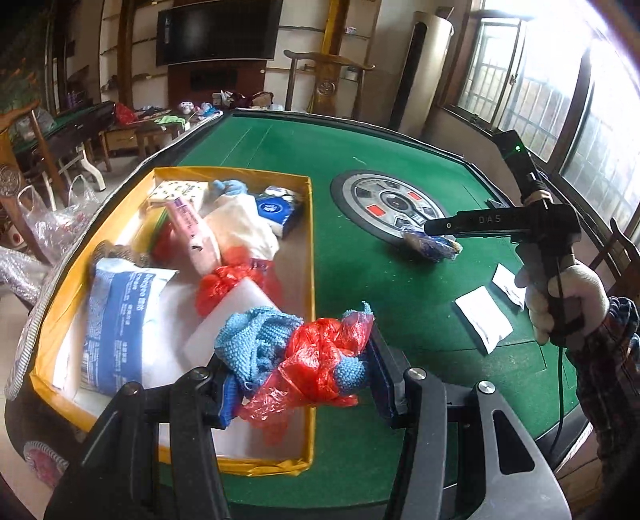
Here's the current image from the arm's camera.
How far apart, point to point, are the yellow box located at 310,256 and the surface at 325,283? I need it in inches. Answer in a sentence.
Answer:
The 3D distance between the yellow box located at 310,256 and the surface at 325,283 comes to 1.4 inches.
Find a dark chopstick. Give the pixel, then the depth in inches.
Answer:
This photo doesn't show any dark chopstick.
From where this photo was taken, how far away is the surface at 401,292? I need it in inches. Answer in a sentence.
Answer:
From the lens, the surface at 401,292 is about 9.9 inches away.
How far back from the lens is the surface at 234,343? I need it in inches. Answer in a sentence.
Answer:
From where the picture was taken, the surface at 234,343 is about 3.4 inches away.
